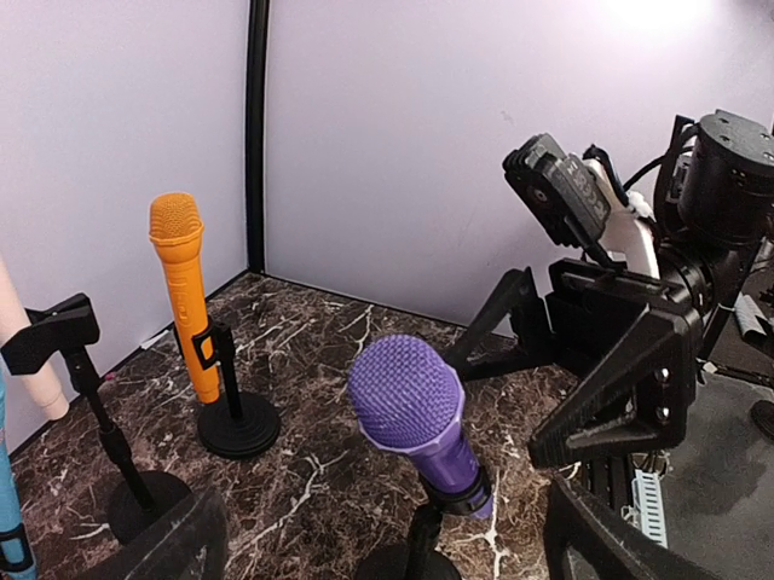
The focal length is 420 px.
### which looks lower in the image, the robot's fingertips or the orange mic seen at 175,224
In the image, the robot's fingertips appear lower than the orange mic seen at 175,224.

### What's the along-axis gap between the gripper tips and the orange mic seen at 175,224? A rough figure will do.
Projected onto the approach axis, the distance from the fingertips to the orange mic seen at 175,224 comes to 24cm.

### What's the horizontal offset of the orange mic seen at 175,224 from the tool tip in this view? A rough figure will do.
The left/right gap between the gripper fingers and the orange mic seen at 175,224 measures 17cm left.

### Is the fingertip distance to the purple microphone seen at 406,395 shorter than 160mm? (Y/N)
Y

